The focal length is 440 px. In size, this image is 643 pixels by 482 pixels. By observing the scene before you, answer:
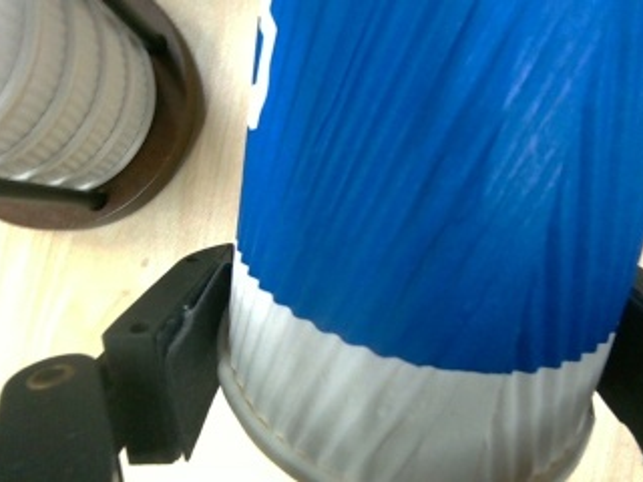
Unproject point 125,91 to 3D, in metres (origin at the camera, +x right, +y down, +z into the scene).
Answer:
(-0.067, -0.051, 0.154)

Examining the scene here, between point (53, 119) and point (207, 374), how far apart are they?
0.092 metres

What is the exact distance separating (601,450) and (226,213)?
186 mm

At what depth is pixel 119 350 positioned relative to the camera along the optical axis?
6.4 centimetres

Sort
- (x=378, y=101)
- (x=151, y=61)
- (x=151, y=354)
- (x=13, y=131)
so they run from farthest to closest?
1. (x=151, y=61)
2. (x=13, y=131)
3. (x=151, y=354)
4. (x=378, y=101)

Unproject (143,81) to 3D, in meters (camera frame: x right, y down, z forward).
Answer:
(-0.064, -0.058, 0.164)

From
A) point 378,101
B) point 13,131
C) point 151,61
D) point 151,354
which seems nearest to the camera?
point 378,101

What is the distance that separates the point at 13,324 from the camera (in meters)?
0.190

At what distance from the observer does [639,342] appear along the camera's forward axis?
0.060 metres

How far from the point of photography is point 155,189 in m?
0.181

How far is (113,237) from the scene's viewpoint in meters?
0.187

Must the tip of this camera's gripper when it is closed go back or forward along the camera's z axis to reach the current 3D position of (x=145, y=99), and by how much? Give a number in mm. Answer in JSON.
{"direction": "forward", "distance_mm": 53}

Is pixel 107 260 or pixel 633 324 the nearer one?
pixel 633 324

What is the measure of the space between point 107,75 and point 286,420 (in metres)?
0.127

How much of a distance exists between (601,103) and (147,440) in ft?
0.246

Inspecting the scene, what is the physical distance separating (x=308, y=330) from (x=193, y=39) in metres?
0.169

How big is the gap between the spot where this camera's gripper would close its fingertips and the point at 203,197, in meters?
0.101

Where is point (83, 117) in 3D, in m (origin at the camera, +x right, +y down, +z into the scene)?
(-0.072, -0.038, 0.139)

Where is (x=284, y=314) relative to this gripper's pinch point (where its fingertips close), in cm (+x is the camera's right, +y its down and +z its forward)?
(-2.3, 0.2, -5.7)

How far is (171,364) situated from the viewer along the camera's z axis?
0.066 m

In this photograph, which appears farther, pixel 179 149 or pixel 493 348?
pixel 179 149

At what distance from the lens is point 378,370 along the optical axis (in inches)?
2.00

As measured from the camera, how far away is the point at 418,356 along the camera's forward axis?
0.161ft

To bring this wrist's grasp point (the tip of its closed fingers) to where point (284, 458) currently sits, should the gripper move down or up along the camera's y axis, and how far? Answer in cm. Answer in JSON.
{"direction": "down", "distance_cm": 2.3}

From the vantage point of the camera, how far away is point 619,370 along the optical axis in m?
0.065

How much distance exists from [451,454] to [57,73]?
0.433 ft

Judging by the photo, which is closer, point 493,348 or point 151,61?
point 493,348
